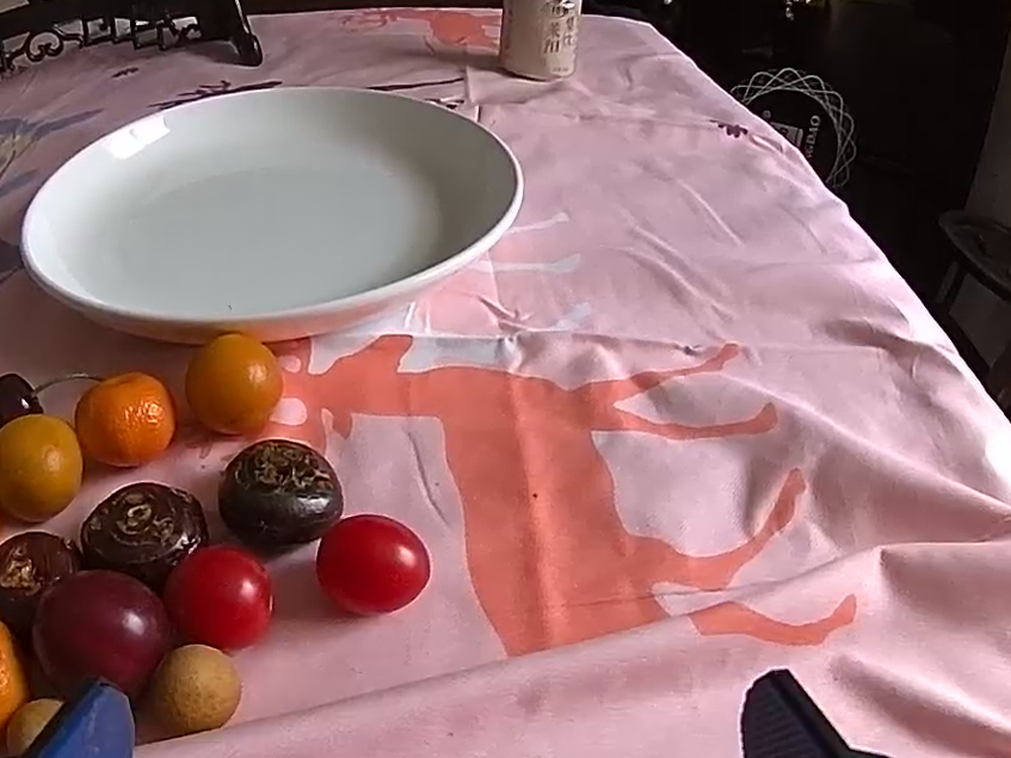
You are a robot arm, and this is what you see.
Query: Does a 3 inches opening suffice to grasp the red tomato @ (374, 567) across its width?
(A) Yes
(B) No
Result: A
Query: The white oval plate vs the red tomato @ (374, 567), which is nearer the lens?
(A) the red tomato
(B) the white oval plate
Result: A
